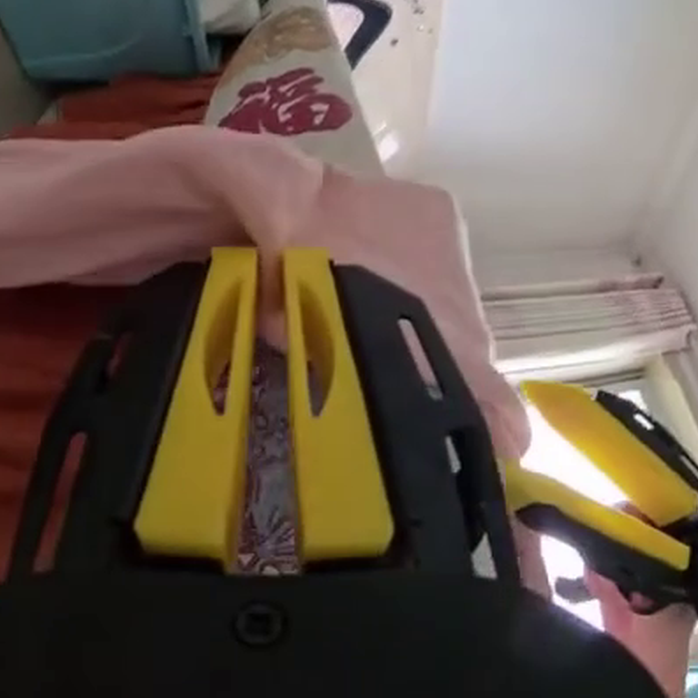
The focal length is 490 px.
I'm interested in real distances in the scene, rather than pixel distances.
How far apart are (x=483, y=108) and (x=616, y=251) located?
1.746 meters

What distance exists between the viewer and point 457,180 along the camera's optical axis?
2813mm

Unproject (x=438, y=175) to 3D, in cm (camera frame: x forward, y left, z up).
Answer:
(273.9, -53.7, 98.3)

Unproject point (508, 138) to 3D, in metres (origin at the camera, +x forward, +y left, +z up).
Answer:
(2.632, -0.961, 1.170)

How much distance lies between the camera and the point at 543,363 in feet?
9.504

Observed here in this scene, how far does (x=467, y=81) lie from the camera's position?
90.58 inches

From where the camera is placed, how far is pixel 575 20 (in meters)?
2.069

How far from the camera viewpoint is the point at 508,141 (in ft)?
8.702

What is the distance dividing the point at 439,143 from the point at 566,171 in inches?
36.46

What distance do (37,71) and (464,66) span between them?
7.295 feet

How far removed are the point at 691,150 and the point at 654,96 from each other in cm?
52.6

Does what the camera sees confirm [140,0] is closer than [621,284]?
Yes

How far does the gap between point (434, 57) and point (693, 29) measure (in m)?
1.668

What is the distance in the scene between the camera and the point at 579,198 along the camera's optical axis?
3059 millimetres

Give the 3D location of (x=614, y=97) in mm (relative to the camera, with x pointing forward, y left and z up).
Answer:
(2462, -1627, 1371)

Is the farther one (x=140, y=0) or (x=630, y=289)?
(x=630, y=289)

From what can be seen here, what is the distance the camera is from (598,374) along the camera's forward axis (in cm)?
313.7

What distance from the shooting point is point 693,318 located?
2975mm

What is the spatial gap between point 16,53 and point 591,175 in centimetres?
323.8

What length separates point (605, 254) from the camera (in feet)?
11.203
